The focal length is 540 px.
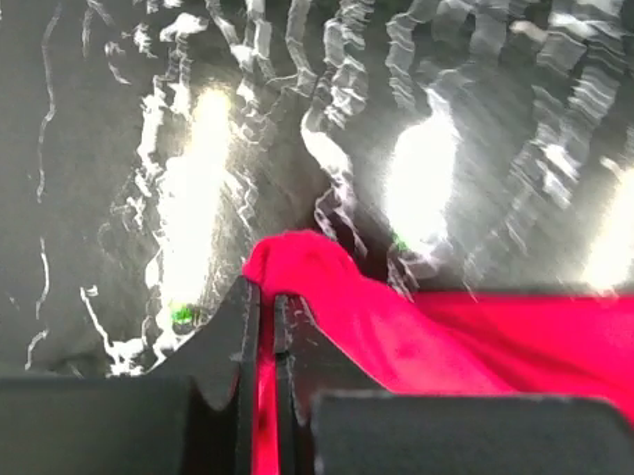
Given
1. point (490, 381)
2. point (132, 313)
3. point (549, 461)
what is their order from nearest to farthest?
point (549, 461)
point (490, 381)
point (132, 313)

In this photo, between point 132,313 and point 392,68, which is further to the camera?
point 132,313

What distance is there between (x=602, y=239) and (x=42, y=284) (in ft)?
1.098

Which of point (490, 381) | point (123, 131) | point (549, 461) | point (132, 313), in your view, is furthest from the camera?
point (132, 313)

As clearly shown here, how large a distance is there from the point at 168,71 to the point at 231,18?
0.148 ft

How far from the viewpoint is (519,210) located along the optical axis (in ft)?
1.032

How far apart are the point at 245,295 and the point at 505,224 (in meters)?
0.224

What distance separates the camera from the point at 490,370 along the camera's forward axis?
299mm

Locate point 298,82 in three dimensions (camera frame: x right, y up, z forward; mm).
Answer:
(-11, 86, 297)

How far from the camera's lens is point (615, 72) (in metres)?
0.296

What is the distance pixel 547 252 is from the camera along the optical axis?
0.321 meters

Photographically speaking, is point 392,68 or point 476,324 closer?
point 392,68

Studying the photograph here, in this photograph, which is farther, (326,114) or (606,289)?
(606,289)

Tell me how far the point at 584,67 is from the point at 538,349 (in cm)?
15.8

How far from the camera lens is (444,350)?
0.271 m

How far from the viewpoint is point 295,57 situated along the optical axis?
0.963 ft

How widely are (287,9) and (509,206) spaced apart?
6.50 inches

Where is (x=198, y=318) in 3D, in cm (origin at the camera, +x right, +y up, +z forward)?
(-7.4, -5.0, 33.2)

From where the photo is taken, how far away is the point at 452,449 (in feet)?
0.118

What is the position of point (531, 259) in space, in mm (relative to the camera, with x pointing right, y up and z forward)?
(123, -12, 322)

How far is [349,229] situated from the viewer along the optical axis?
317mm

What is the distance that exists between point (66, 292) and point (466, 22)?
281 millimetres

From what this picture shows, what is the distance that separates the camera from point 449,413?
37 mm
